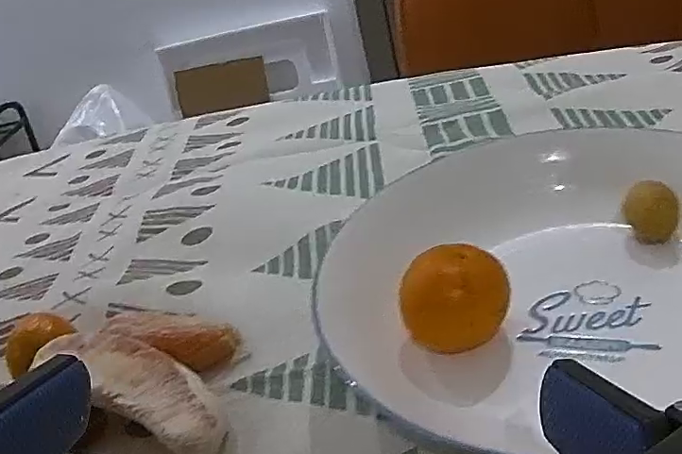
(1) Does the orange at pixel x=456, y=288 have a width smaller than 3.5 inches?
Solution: yes
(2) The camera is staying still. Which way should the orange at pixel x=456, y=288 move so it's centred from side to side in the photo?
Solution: left
